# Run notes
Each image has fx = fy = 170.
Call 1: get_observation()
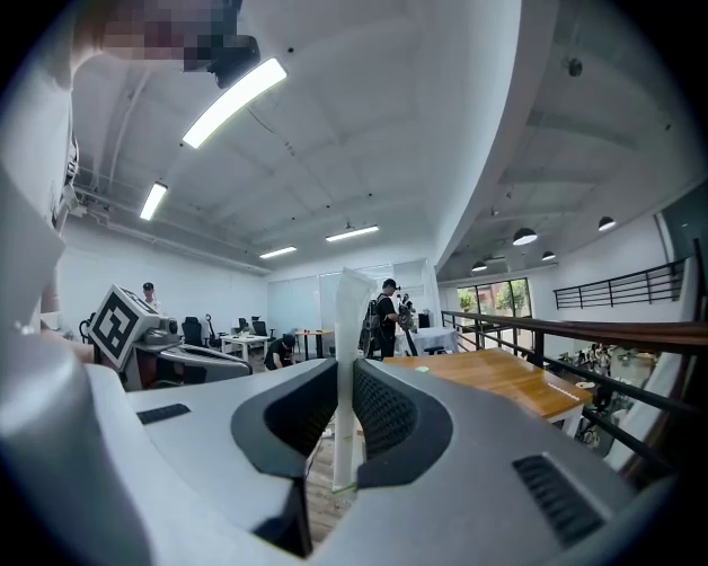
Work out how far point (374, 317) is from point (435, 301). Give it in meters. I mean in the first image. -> around 2.2 m
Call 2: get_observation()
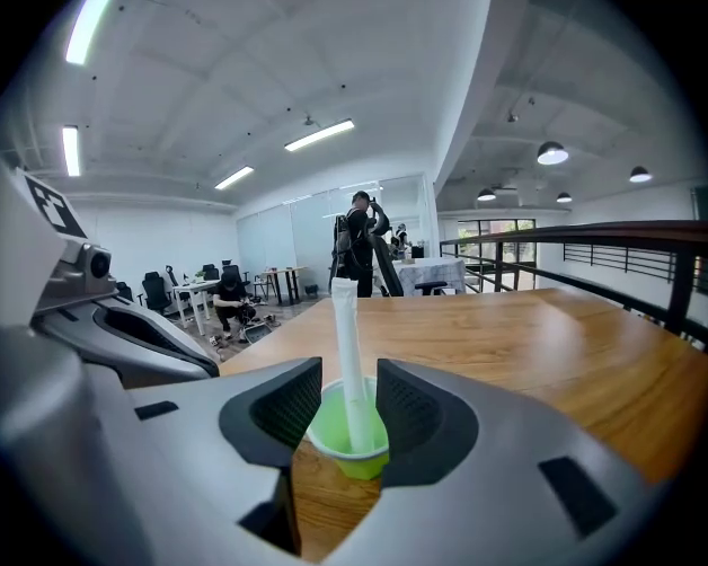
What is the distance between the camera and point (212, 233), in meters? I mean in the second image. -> around 4.0 m
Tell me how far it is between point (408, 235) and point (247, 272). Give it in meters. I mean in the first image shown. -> around 5.3 m
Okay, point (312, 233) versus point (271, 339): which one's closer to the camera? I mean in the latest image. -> point (271, 339)
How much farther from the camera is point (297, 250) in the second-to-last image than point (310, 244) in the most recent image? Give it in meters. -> 1.7 m
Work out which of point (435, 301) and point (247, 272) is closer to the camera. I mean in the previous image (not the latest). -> point (435, 301)
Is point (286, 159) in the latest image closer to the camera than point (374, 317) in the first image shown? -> no
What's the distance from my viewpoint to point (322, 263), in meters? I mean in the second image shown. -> around 3.9 m
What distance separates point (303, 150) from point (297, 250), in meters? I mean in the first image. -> around 3.6 m
